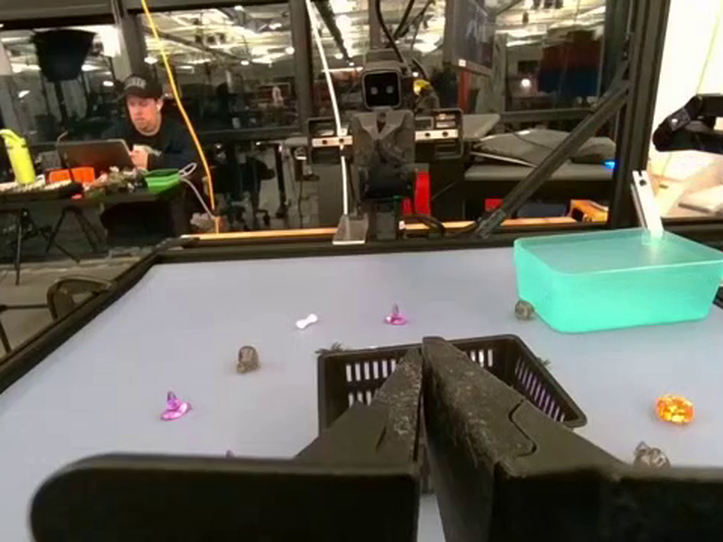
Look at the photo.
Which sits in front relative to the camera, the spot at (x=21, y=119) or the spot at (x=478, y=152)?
spot at (x=478, y=152)

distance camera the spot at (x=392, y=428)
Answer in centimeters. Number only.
6.5

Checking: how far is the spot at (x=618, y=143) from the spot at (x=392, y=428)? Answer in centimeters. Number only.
82.4

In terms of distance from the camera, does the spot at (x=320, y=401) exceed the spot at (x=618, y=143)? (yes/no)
No

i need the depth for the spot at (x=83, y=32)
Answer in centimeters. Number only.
269.5

